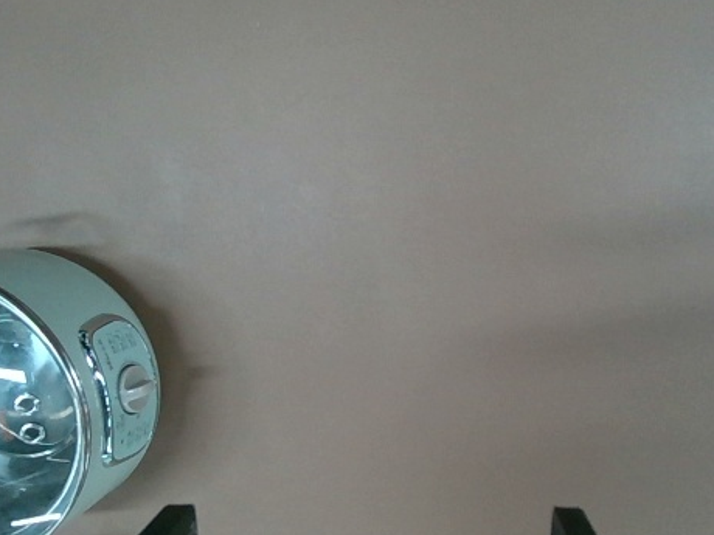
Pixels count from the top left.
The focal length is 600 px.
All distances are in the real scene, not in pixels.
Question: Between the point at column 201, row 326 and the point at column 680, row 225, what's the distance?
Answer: 449 mm

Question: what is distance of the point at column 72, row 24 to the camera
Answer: 570 mm

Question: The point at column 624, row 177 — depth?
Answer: 518 mm

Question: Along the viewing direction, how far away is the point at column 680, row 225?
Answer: 514 mm

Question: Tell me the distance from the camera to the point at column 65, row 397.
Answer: 530 mm

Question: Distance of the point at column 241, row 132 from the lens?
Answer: 559 mm

